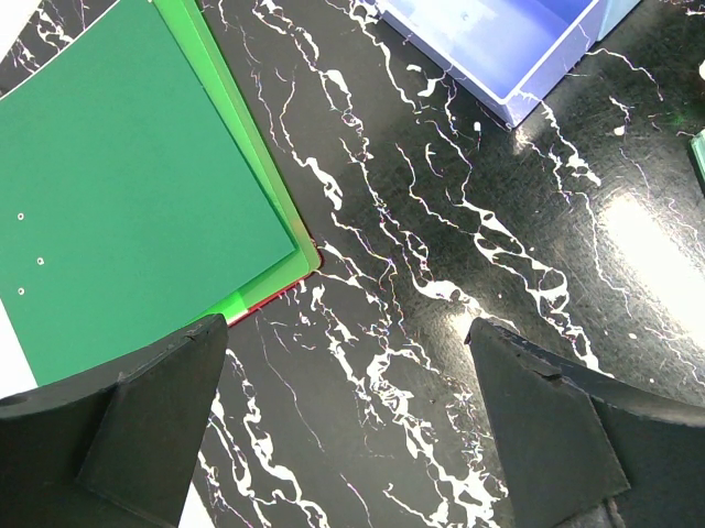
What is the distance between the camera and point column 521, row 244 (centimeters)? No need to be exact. 30 cm
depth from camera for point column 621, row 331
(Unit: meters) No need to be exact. 0.28 m
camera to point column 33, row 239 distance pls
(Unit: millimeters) 413 mm
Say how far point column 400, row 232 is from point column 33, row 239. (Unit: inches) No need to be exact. 14 in
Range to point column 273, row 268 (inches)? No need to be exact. 15 in
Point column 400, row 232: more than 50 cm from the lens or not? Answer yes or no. no
